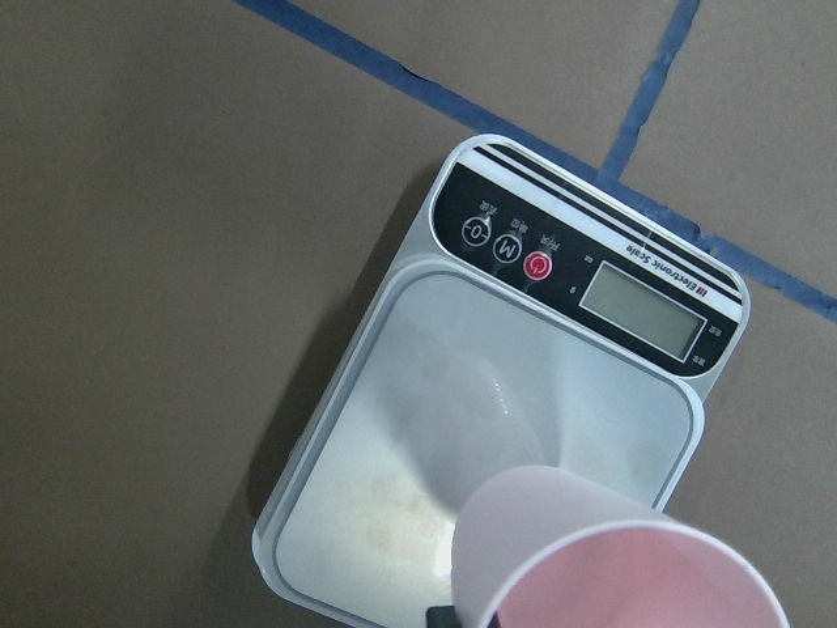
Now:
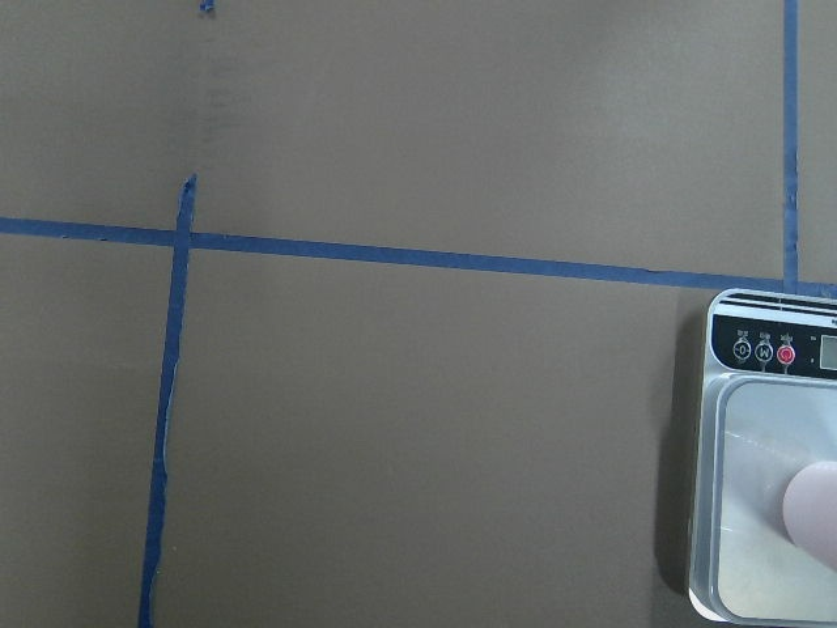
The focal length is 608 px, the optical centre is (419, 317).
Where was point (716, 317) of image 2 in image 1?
[457, 167]
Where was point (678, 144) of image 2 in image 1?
out of view
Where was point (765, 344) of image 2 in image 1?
[514, 238]
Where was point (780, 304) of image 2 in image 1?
[563, 190]
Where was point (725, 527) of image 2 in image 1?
[325, 463]
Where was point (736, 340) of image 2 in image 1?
[474, 215]
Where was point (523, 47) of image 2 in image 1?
out of view
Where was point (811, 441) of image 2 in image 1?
[507, 396]
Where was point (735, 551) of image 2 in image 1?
[326, 500]
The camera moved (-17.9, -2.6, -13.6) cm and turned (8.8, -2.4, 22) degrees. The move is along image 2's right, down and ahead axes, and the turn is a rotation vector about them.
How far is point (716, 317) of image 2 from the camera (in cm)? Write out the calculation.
Match in image 1: (457, 167)
Lens distortion: small
Corrected for the turn = (457, 167) rotated by (-8.8, 2.4, -22) degrees = (441, 253)
Disparity in x = 441 - 716 = -275 px
Pixels from centre = 441 - 419 = 22 px
Depth = (focal length * move right - pixels from centre * move ahead) / disparity = (608 * (-17.9) - 22 * (-13.6)) / (-275) = (-10883.2 - (-299.2)) / (-275) = -10584 / (-275) = 38.5 cm
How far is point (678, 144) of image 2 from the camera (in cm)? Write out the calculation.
Match in image 1: out of view, so can't triangulate
Depth by eye: about 41.2 cm
